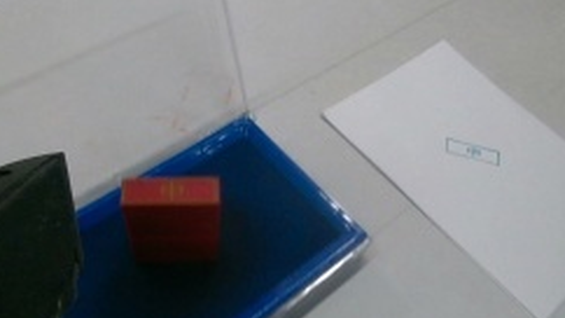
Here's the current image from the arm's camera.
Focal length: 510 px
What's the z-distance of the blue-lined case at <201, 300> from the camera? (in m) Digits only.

0.194

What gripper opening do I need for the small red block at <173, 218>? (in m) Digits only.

0.033

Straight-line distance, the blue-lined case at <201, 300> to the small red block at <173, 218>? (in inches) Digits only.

1.4

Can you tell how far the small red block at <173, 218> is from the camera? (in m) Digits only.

0.178

